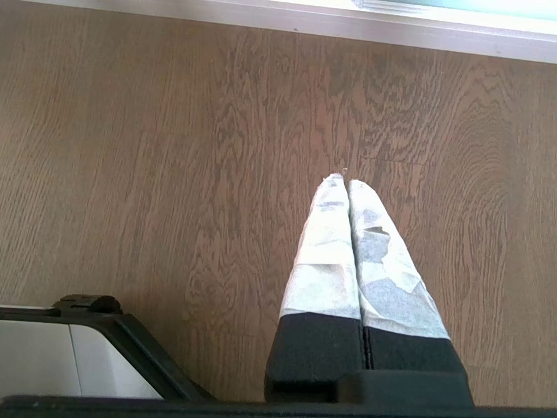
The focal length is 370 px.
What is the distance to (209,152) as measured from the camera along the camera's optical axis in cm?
65.8

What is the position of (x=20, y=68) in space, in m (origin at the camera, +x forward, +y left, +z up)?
(0.714, 0.463, 0.253)

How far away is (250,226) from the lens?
63.4cm

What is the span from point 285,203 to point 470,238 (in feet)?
1.044

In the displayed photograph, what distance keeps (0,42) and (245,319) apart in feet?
2.203

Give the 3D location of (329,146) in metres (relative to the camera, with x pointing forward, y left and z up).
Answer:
(0.642, -0.091, 0.109)

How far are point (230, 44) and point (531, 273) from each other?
2.162 feet

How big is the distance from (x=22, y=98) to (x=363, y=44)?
61.9cm

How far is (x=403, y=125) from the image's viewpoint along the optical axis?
2.086 ft

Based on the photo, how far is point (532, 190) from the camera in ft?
1.981

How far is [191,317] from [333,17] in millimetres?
555

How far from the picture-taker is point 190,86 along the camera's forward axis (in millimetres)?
679

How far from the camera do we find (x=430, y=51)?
2.131ft

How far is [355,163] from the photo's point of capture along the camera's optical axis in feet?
2.081

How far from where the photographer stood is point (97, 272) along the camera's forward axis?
64.5cm

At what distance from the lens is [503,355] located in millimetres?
572

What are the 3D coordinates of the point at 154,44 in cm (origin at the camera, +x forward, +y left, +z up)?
(69.7, 22.3, 29.8)

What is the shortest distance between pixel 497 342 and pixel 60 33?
93.9cm
